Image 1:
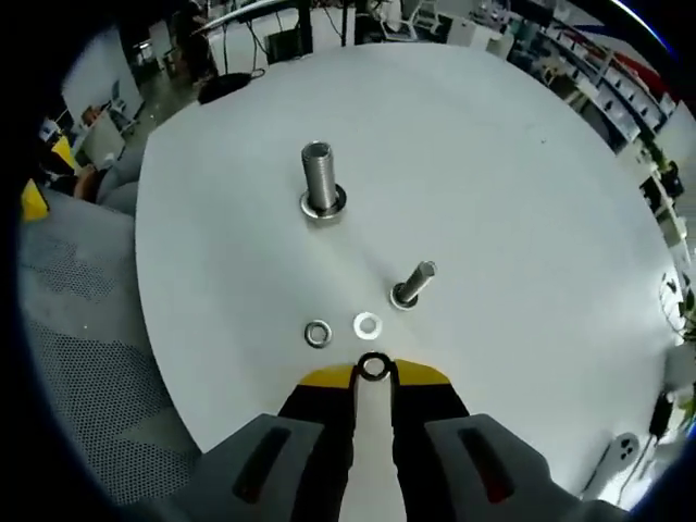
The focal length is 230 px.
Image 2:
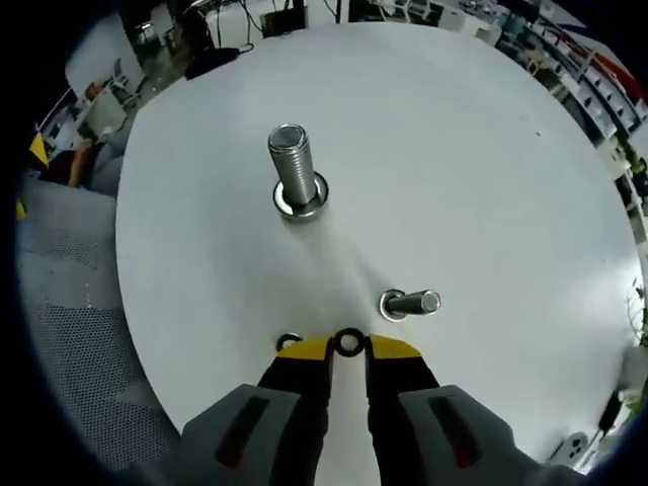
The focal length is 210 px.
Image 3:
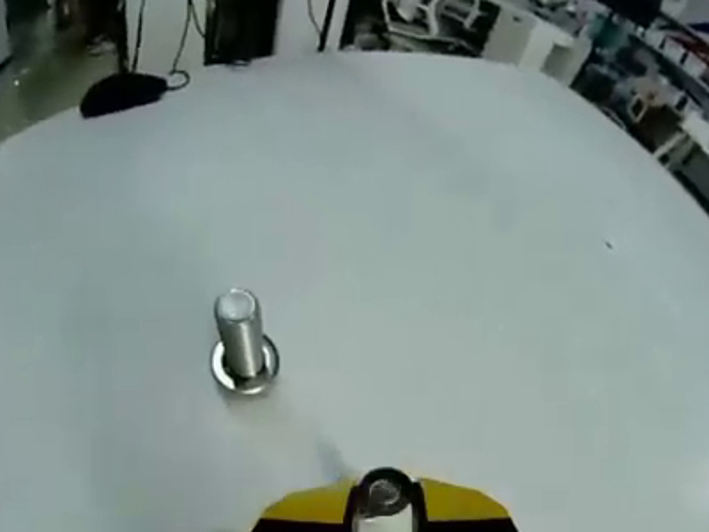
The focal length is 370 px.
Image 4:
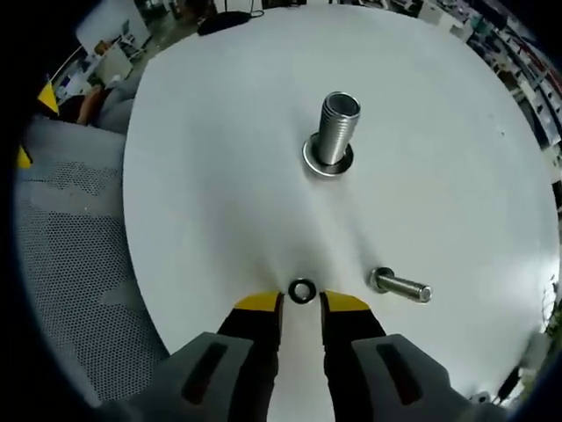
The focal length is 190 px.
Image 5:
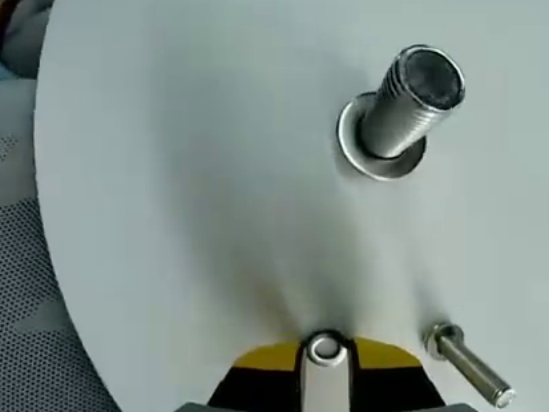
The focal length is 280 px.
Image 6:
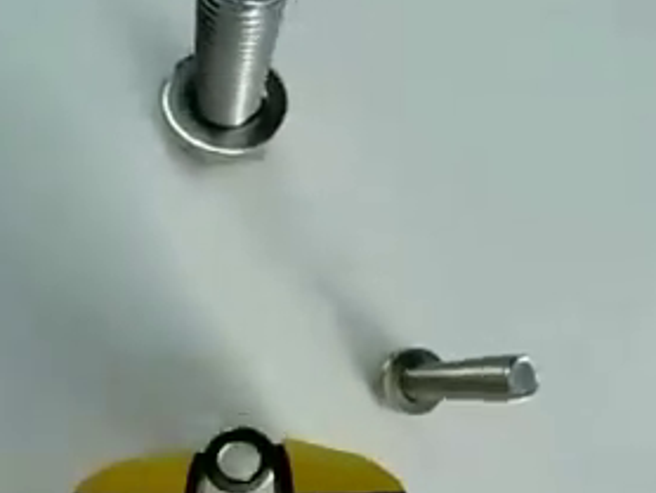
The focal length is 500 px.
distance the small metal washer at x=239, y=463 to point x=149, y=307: 0.052 m.
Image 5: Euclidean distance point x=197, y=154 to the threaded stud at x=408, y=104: 0.099 m.
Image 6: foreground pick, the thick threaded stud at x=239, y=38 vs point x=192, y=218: The thick threaded stud at x=239, y=38.
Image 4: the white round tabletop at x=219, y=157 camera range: 0.147 m.
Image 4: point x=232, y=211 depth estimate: 0.137 m.
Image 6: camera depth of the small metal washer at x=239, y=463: 0.129 m.
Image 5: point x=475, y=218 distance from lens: 0.112 m.
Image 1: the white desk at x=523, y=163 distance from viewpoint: 0.236 m.
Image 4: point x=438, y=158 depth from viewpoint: 0.144 m.
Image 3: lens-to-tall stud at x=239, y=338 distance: 0.148 m.
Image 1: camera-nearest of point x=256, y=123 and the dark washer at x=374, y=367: The dark washer at x=374, y=367.
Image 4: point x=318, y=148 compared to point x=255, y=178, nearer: Point x=318, y=148.
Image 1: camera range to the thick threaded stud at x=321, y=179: 0.143 m.
